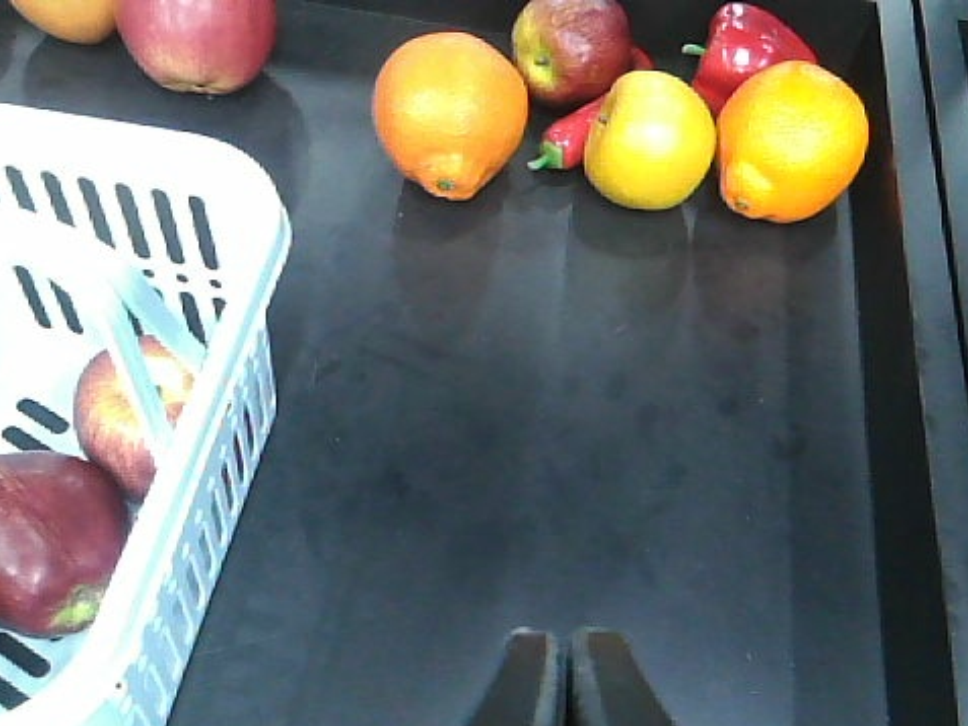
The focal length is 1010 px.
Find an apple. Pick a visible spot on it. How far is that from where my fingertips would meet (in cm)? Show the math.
Where the fingertips would meet: at (574, 706), depth ≈ 12.0 cm
Apple: at (571, 41), depth ≈ 63.8 cm
Forward = object depth - fingertip depth = 63.8 - 12.0 = 51.8 cm
Right of the fingertips ≈ -0.2 cm
Down from the fingertips ≈ -29.1 cm
Total distance = sqrt(forward^2 + right^2 + down^2) = sqrt(51.8^2 + (-0.2)^2 + (-29.1)^2) = 59.4 cm
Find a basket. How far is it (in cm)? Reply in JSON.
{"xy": [37, 183], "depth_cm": 44.1}
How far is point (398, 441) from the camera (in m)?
0.541
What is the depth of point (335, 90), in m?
0.687
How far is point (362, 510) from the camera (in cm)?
51.5
